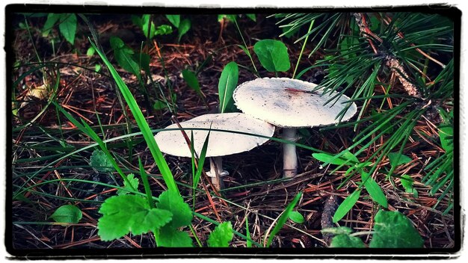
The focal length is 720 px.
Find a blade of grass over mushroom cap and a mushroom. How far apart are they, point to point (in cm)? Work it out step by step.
Blade of grass over mushroom cap: pixel (140, 125), depth ≈ 53.7 cm
Mushroom: pixel (289, 109), depth ≈ 57.6 cm
Offset across the image ≈ 11.5 cm
Depth offset = 57.6 - 53.7 = 3.9 cm
Distance = √(offset across the image² + depth offset²) = √(11.5² + 3.9²) = 12.1 cm
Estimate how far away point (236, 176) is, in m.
0.603
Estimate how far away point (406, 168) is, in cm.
57.8
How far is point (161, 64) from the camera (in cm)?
72.9
